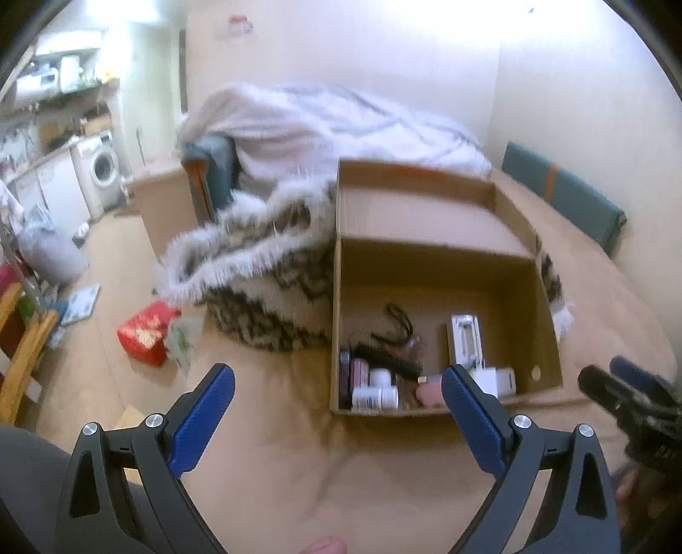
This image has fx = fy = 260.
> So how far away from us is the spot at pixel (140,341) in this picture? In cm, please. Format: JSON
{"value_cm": 69.5}
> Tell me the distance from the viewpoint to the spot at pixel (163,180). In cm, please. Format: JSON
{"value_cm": 62.0}
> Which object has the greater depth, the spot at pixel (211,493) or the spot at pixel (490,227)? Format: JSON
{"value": "spot at pixel (490,227)"}
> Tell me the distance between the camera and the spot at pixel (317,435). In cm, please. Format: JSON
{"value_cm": 25.3}
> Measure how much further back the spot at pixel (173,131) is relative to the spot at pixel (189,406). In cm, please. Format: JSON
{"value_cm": 215.6}
